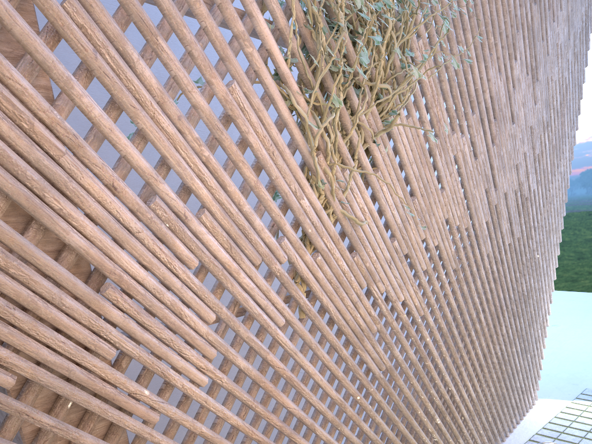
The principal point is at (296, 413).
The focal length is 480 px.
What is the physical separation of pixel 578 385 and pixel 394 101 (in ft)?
15.3

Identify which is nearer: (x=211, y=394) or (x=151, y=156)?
(x=211, y=394)

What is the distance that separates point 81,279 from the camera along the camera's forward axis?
42.8 inches

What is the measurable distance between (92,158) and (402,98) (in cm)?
127

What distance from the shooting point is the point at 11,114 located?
0.85m

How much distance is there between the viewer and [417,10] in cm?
163

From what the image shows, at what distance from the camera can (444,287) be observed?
253cm

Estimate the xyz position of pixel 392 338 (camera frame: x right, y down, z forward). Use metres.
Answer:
(0.46, -0.36, 2.28)

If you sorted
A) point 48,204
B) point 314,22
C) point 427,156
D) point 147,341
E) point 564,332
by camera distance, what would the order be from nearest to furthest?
point 48,204 < point 147,341 < point 314,22 < point 427,156 < point 564,332

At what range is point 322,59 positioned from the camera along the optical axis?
4.70 feet

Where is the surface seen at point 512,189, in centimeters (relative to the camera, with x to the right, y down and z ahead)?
(138, -143, 304)

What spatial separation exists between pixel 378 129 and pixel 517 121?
1.68 m

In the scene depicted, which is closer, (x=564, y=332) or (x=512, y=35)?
(x=512, y=35)

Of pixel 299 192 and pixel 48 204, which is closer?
pixel 48 204

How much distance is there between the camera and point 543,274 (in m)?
4.18

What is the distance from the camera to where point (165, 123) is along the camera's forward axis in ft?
3.53

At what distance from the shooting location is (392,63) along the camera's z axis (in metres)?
1.71

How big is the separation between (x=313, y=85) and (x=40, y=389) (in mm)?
1166

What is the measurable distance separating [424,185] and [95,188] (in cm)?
159

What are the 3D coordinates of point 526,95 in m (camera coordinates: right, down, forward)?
(1.39, -1.92, 2.88)

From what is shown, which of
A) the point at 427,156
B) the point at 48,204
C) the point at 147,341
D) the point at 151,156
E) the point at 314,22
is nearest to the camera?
the point at 48,204

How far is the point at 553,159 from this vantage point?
368 centimetres

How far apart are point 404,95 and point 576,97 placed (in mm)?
3017
